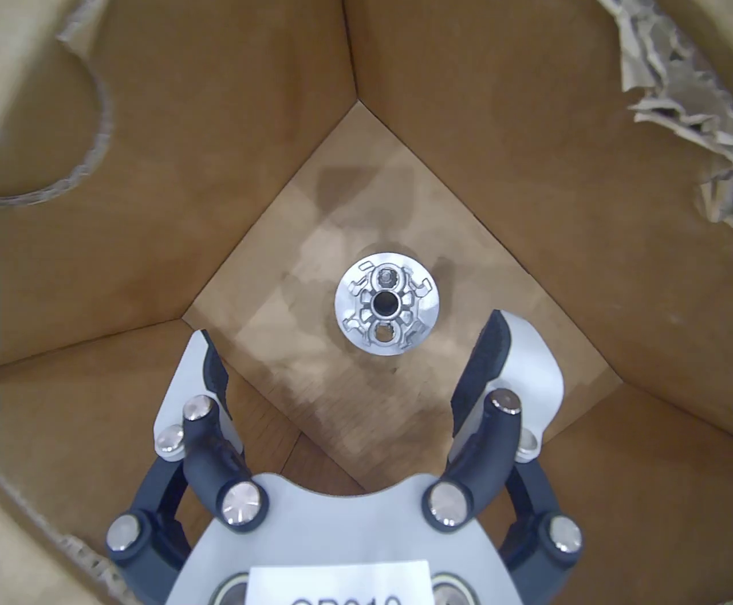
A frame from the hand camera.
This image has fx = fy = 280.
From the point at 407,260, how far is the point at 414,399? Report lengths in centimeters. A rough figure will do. 12
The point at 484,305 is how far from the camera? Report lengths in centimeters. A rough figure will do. 20
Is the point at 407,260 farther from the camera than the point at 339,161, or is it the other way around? point at 339,161
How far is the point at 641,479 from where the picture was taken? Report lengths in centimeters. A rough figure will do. 16
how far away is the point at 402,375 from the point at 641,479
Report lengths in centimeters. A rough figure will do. 16
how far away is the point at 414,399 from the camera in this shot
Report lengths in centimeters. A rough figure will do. 22
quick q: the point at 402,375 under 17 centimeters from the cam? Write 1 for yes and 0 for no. 0
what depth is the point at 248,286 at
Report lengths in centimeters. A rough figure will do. 22
